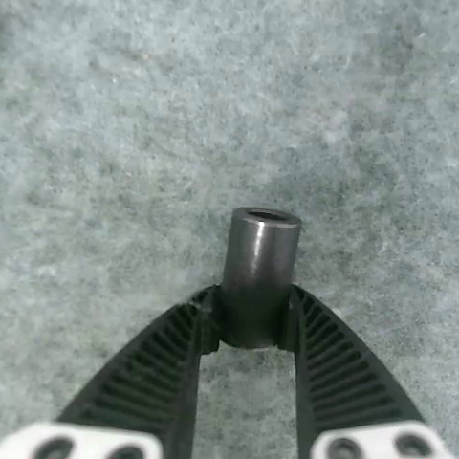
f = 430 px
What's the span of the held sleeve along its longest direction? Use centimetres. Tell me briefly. The actual length of the held sleeve is close to 4.0 centimeters.
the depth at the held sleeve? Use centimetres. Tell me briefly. The held sleeve has a depth from the camera of 11.5 centimeters.
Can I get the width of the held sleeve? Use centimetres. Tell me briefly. Side to side, the width of the held sleeve is about 2.0 centimeters.
